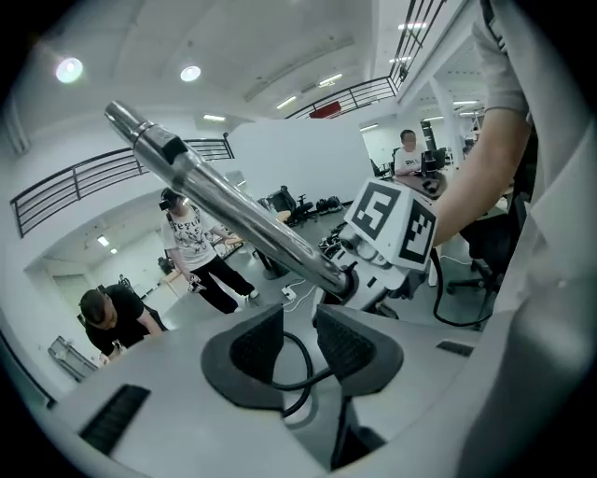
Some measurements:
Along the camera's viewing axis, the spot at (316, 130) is 3.1 m out.
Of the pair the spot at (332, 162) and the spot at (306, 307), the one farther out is the spot at (332, 162).
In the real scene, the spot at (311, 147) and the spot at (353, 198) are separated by 1.8 m, point to point.
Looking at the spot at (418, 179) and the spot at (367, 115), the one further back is the spot at (367, 115).
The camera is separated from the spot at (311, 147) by 3.4 m.
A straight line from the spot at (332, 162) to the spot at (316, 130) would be 1.0 m long.
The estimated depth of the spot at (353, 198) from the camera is 3.7 m.
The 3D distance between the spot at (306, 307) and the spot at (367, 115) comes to 5.8 m.
